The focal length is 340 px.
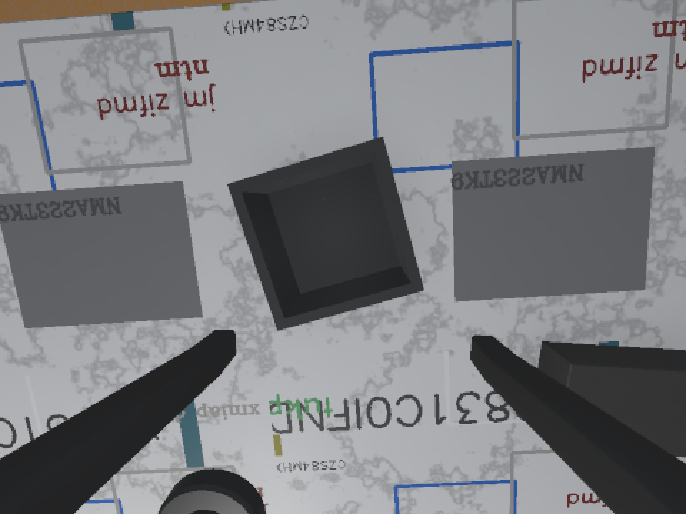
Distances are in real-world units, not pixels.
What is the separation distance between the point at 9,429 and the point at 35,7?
1078 millimetres

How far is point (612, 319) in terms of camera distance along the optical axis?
266 mm

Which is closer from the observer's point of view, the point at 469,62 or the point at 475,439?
the point at 469,62

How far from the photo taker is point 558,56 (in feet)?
0.781

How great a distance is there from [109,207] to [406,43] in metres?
0.256

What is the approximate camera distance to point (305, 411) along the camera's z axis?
11.57 inches

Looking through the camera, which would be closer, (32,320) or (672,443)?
(672,443)

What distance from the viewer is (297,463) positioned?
0.302 m

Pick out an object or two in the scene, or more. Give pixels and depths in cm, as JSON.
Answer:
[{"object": "bin", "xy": [327, 234], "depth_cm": 26.5}, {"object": "box", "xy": [666, 394], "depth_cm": 23.3}]

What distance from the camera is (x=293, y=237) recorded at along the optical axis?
0.267 m

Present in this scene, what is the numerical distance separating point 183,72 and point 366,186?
0.157m

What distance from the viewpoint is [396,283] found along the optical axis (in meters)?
0.219

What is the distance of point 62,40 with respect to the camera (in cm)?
25.6

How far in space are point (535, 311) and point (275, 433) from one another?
24.1 cm

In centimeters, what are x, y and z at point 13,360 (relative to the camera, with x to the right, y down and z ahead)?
(-27.7, 8.8, 30.0)

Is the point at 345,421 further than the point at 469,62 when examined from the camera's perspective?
Yes

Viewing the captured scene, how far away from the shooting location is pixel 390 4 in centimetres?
23.9

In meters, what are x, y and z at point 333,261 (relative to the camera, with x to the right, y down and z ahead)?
(-0.007, 0.004, 0.268)
